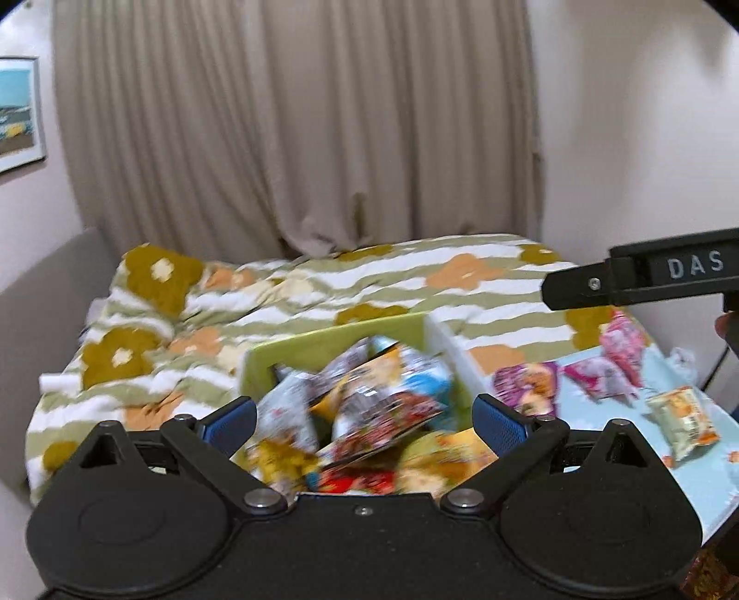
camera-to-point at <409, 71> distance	1132 millimetres.
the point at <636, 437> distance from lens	72 millimetres.
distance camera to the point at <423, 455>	255 millimetres.
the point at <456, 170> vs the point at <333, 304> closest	The point at <333, 304>.
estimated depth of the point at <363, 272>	1202 millimetres.
